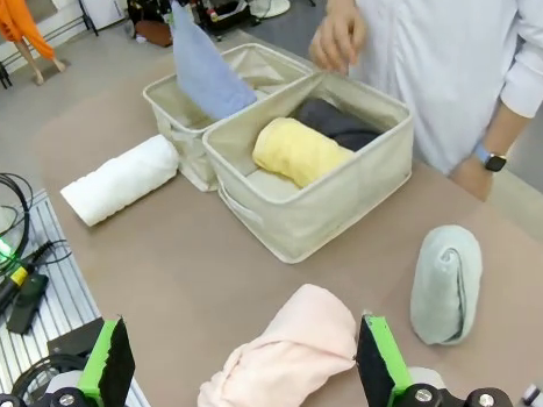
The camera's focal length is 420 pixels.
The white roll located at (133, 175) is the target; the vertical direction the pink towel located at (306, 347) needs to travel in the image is up.
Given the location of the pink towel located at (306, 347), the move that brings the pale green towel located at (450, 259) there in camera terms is 124 mm to the left, 111 mm down and 95 mm forward.
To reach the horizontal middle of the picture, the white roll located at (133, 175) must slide right.
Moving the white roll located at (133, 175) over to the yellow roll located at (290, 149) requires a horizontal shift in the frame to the right.
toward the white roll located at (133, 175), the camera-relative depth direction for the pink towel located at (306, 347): farther
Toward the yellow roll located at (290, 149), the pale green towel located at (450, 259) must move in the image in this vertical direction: up.
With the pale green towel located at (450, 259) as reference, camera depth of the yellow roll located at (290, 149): farther.
